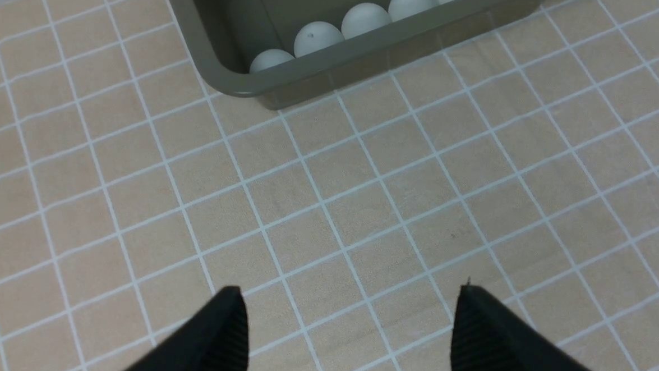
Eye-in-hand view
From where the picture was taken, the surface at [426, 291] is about 34.9 centimeters away.
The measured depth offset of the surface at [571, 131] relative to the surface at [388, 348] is 5.2 centimeters.
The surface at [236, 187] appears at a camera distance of 37.8 centimeters.
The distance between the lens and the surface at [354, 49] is 31.3 centimeters.
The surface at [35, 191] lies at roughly 38.0 centimeters from the camera.
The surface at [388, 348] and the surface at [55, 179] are 27.2 centimeters apart.
